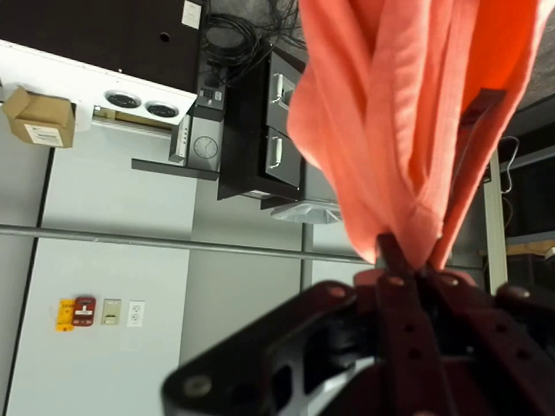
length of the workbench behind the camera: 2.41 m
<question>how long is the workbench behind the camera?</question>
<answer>the workbench behind the camera is 2.41 m long.</answer>
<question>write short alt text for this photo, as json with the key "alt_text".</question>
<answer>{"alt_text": "a dark gripper holding a coral pink cloth in a room with pale walls, seen at a sideways angle"}</answer>
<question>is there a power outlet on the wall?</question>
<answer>yes, there is</answer>
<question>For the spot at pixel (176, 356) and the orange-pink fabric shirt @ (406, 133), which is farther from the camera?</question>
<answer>the spot at pixel (176, 356)</answer>
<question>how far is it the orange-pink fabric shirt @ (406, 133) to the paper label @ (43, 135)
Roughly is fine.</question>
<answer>2.1m</answer>
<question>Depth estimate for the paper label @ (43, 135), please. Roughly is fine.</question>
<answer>2.0m</answer>
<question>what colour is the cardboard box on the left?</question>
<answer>brown</answer>
